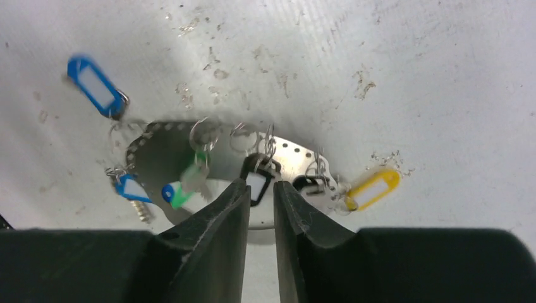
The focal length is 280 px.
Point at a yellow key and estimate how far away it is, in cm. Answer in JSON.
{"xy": [371, 190], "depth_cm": 23.2}
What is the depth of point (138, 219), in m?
0.256
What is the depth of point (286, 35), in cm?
19.1
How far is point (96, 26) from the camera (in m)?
0.196
